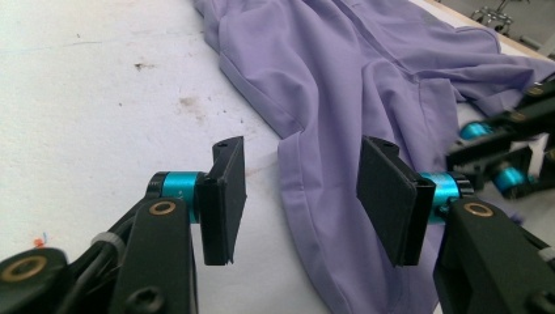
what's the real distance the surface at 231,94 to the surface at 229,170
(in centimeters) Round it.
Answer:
13 centimeters
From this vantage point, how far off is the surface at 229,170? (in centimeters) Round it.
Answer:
8 centimeters
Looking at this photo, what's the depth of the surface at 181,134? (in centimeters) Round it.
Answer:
17 centimeters
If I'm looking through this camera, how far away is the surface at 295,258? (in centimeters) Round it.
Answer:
13 centimeters
